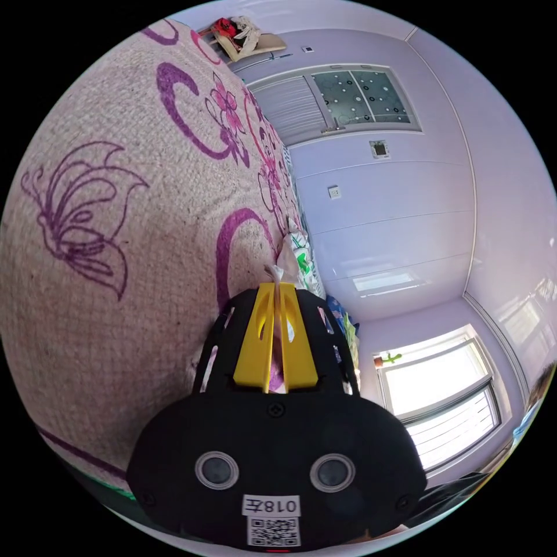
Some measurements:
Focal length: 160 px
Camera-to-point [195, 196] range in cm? Around 11.3 centimeters.
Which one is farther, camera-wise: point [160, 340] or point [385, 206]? Farther: point [385, 206]
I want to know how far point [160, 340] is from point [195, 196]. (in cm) Close to 11.2 centimeters.
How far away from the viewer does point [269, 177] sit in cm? Point [269, 177] sits about 44.2 centimeters away.
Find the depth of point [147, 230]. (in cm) Roughly 7.3 centimeters.
